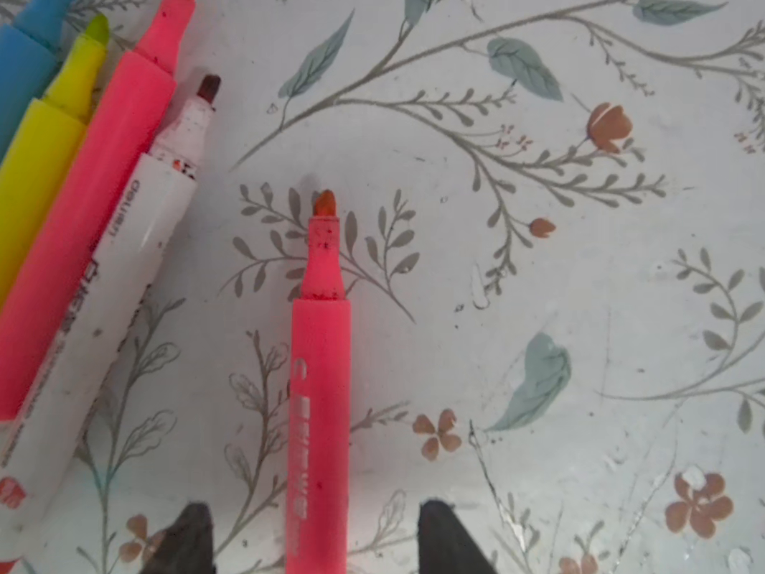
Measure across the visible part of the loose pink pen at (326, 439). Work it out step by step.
Actual size ≈ 1.5 cm
Endpoints: (288, 439), (350, 440)
Size in the image = sqrt((350 - 288)^2 + (440 - 439)^2) = 62 px
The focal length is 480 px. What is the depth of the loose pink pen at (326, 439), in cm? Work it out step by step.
Depth = focal length * actual size / size in the image = 480 * 1.5 / 62 = 11.6 cm
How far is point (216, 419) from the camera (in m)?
0.131
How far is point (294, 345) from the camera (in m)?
0.119
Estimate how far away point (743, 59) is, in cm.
12.7
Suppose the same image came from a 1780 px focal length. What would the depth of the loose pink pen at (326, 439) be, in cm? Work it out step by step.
Depth = focal length * actual size / size in the image = 1780 * 1.5 / 62 = 43.1 cm
